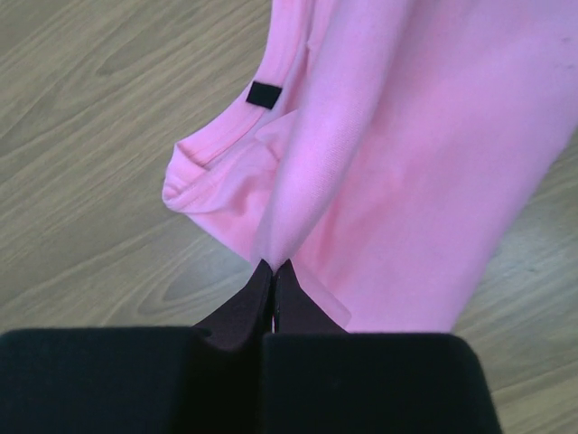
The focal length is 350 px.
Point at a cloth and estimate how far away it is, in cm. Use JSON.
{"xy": [420, 117], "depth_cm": 19.9}
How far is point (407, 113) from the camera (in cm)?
19.9
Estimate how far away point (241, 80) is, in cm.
24.6
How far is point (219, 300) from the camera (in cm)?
25.8
